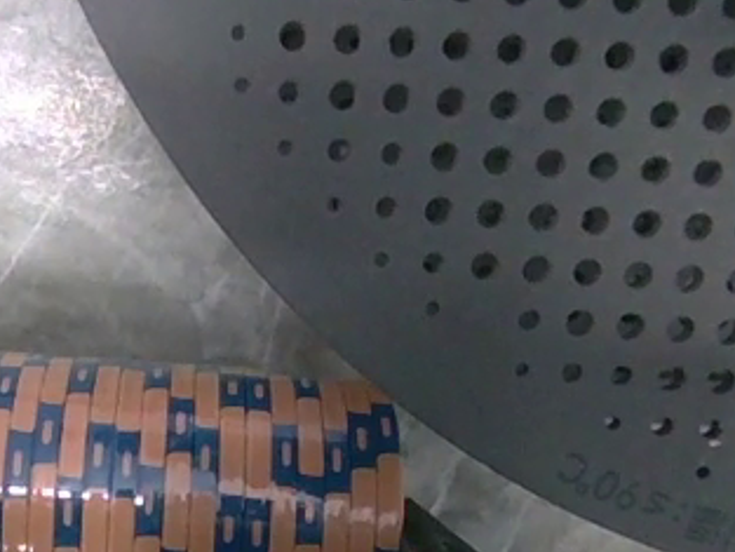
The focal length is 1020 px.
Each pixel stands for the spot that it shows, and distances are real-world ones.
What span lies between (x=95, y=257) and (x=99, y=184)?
11 millimetres

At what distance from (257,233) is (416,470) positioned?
85 millimetres

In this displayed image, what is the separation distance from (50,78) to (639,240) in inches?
3.62

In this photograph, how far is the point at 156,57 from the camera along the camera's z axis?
0.286ft

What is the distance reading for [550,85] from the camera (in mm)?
93

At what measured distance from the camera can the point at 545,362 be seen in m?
0.097

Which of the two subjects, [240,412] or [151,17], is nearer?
[151,17]

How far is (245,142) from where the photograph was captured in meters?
0.089

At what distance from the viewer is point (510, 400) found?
9.7 centimetres

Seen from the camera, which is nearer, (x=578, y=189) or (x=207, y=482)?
(x=578, y=189)

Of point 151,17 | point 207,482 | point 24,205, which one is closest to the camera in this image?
point 151,17

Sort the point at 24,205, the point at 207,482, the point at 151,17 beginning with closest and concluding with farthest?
the point at 151,17 < the point at 207,482 < the point at 24,205

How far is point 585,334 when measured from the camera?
3.82 inches

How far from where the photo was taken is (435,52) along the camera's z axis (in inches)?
3.60

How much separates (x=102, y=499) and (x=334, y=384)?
0.036 meters

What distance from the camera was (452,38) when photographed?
0.314ft

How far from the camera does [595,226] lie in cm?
9.9

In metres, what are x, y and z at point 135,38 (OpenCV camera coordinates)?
(-0.020, -0.020, 0.087)

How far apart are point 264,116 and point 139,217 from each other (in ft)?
0.229

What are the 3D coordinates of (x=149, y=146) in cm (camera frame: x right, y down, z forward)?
(-3.3, -1.9, 15.3)

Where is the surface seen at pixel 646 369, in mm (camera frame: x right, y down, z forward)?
(25, 9, 99)

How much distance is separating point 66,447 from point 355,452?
0.119 feet

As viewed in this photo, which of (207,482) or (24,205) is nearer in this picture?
(207,482)
